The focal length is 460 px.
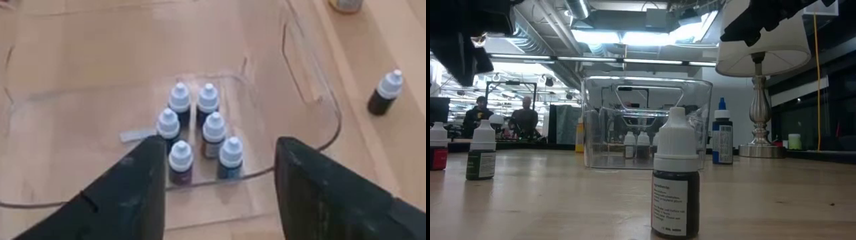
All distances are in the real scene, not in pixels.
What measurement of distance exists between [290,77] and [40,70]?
0.792ft

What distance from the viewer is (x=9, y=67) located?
1.421ft

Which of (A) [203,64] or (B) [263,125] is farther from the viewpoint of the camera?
(A) [203,64]

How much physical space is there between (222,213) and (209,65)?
0.154 m

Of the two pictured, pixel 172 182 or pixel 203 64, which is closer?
pixel 172 182

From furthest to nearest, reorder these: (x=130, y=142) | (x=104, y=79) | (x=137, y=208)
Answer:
(x=104, y=79)
(x=130, y=142)
(x=137, y=208)

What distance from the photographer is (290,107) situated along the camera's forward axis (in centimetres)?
42.8

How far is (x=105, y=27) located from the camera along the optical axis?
18.65 inches

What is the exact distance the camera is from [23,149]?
381 millimetres

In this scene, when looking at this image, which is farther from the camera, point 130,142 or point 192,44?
point 192,44

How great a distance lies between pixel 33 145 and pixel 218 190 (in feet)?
0.527

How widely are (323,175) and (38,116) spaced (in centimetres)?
36.3

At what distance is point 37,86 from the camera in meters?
0.421

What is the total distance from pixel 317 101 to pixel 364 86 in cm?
5.3

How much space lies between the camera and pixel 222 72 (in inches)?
17.57

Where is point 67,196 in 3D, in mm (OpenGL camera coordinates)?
(-115, -60, -359)

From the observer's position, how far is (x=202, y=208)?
36.3 cm

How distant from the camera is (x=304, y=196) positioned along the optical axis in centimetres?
8.8

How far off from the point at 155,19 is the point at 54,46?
0.358 feet

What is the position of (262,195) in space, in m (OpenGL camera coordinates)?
(0.038, -0.059, -0.373)

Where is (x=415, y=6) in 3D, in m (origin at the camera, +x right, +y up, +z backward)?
(0.223, 0.126, -0.522)

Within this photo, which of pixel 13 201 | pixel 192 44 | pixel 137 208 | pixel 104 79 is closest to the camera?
pixel 137 208

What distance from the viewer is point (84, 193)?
0.252 ft
